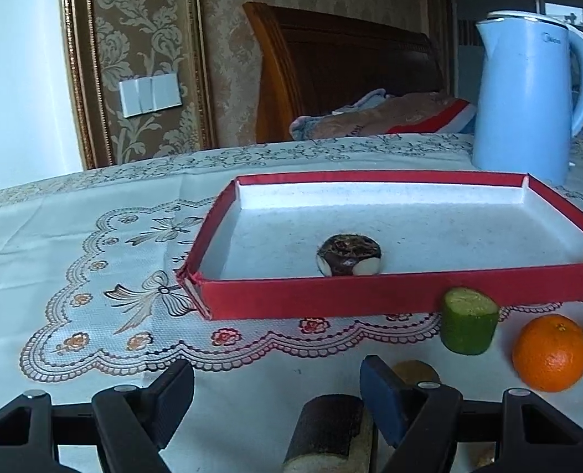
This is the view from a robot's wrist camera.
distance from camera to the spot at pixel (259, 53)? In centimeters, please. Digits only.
132.3
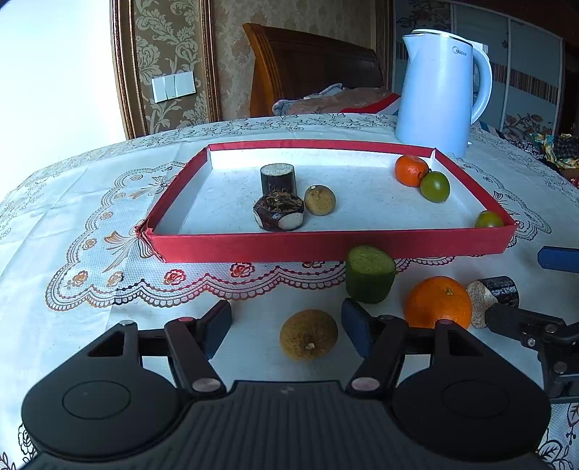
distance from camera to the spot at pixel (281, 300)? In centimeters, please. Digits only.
17.7
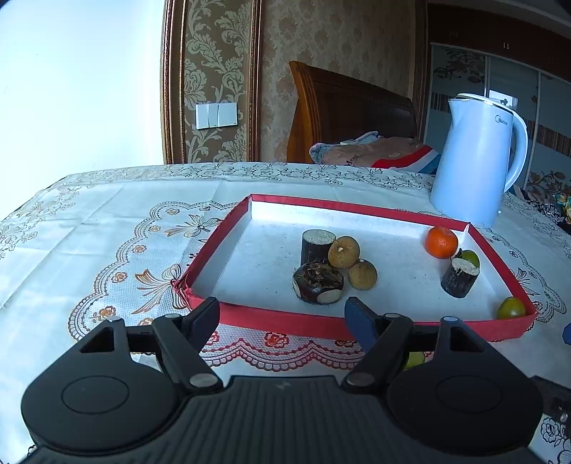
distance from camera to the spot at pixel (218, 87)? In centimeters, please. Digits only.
84.2
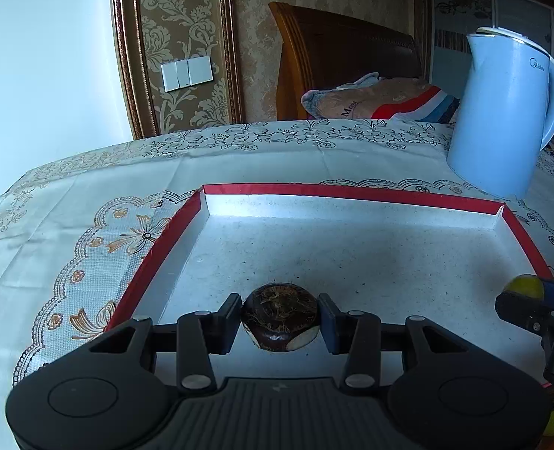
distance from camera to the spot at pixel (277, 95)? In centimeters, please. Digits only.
110.5
